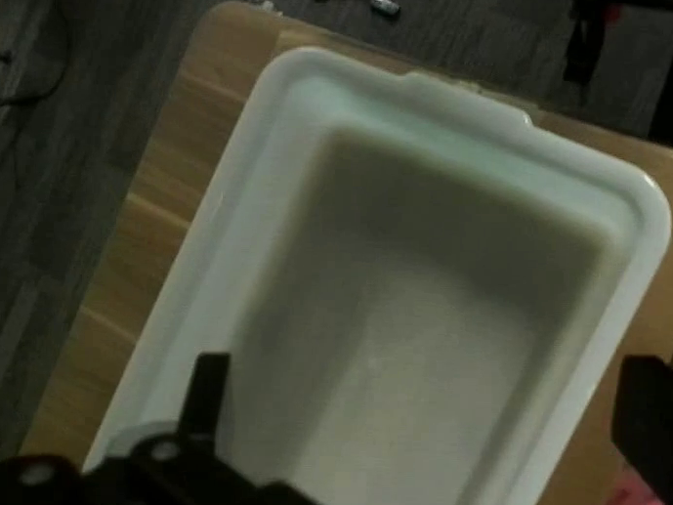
Q1. how much further back is the point at (x=512, y=38) compared to the point at (x=251, y=192)
1: 105.6 centimeters 2: 57.7 centimeters 3: 193.3 centimeters
A1. 1

Q2. how much further back is the point at (x=558, y=47) compared to the point at (x=223, y=478)
1: 73.2 centimeters 2: 141.5 centimeters 3: 273.4 centimeters
A2. 2

Q3. how much further back is the point at (x=236, y=35) compared to the point at (x=440, y=84)
1: 23.8 centimeters 2: 46.3 centimeters
A3. 2

Q4. At what distance from the camera does the point at (x=49, y=301) appear?
1: 184.2 centimeters 2: 371.2 centimeters 3: 91.4 centimeters
A4. 1

Q5. Can you measure the point at (x=558, y=47) to the point at (x=512, y=38)?
1: 3.7 centimeters 2: 9.5 centimeters 3: 2.3 centimeters 4: 5.9 centimeters
A5. 2

